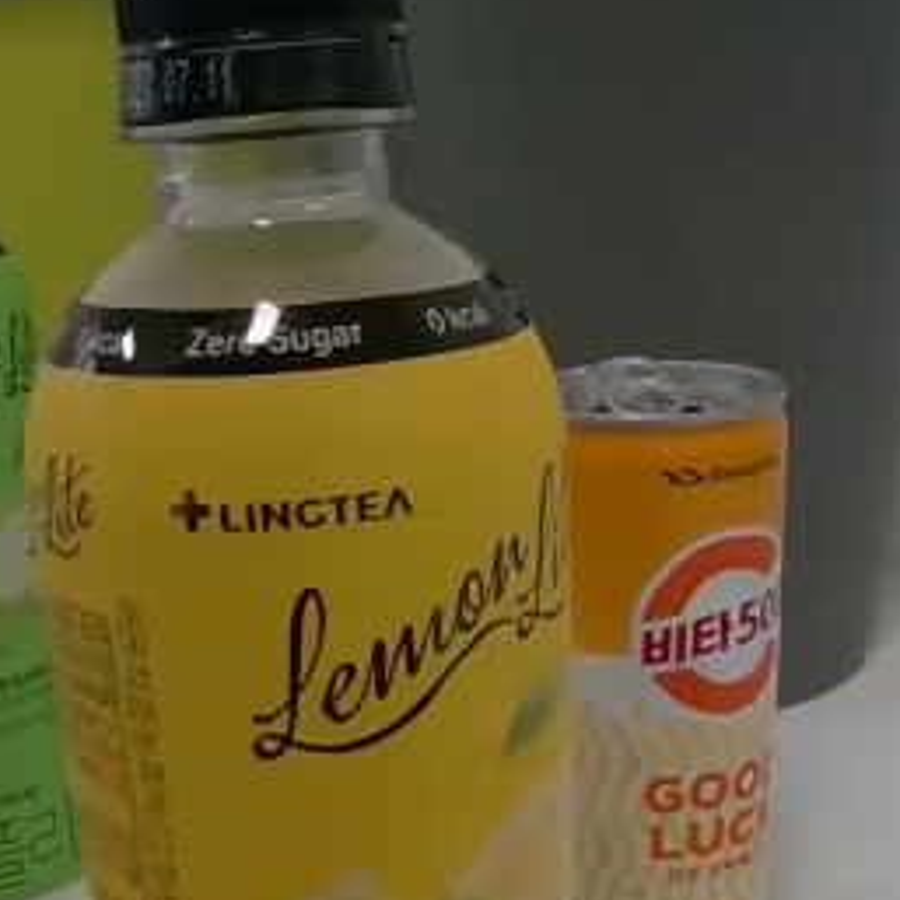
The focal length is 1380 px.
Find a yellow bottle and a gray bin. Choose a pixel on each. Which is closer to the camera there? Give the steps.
Yellow bottle: pixel (299, 523), depth ≈ 13.4 cm
Gray bin: pixel (754, 134), depth ≈ 35.6 cm
Comparison: 13.4 < 35.6
Closer to the camera: yellow bottle
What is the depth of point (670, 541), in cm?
24.7
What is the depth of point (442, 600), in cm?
14.1
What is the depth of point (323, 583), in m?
0.137
